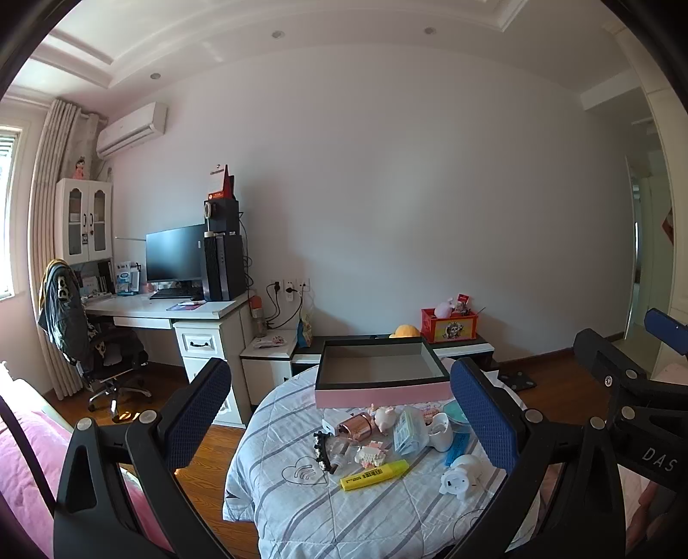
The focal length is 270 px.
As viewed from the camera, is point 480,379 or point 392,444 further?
point 392,444

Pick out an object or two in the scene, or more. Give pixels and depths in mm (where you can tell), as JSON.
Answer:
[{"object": "black hair clip", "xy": [323, 452], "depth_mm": 364}, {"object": "striped cover", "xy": [301, 508], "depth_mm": 257}, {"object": "white cup", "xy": [441, 431], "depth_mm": 372}, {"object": "office chair", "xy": [86, 340]}, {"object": "white pig-shaped toy", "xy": [461, 476], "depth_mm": 250}, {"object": "yellow highlighter", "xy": [374, 474], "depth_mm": 308}]

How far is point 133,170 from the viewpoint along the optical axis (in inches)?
64.38

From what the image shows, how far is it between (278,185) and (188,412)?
172.8 centimetres

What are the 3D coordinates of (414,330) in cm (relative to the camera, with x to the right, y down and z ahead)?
(43.5, 27.1, 145.6)

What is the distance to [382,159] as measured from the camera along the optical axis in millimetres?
1575

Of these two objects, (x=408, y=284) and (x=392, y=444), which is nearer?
(x=392, y=444)

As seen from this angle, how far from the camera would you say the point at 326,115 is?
5.048 feet

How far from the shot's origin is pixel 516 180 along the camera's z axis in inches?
60.52

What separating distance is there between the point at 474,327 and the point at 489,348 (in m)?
0.176

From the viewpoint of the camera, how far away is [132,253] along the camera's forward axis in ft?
5.724

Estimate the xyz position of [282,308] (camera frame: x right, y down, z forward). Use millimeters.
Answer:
(-371, 162, 1719)

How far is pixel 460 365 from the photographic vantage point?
0.328ft

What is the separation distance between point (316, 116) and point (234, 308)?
4.443 feet

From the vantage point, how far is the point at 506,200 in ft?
5.138

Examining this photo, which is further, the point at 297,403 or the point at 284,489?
the point at 297,403

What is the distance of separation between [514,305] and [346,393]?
5.786 ft

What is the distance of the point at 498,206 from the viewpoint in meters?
1.578
